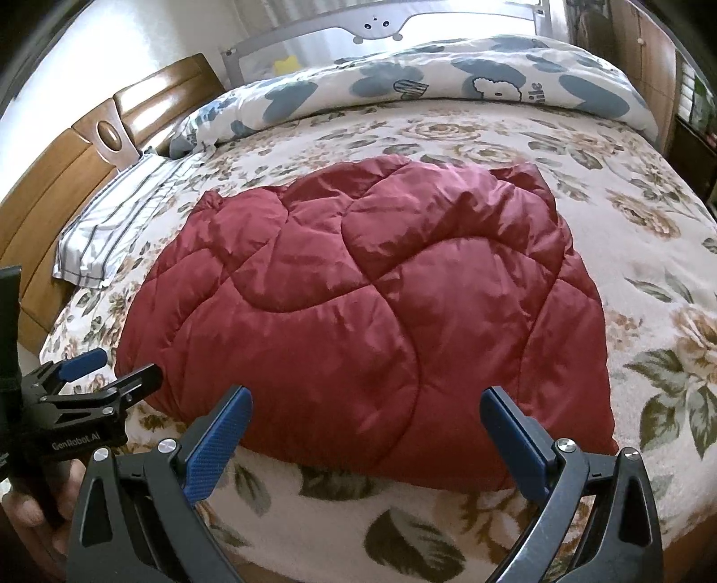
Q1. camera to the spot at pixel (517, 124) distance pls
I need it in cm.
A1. 48.0 centimeters.

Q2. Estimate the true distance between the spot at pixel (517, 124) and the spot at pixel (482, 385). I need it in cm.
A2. 66.7 centimeters.

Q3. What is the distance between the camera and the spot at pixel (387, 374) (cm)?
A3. 15.0 centimeters.

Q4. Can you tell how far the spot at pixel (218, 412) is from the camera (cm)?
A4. 8.7 centimeters.

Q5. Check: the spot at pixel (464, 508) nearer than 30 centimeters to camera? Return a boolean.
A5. True

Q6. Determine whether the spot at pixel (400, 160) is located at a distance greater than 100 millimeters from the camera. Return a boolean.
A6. True

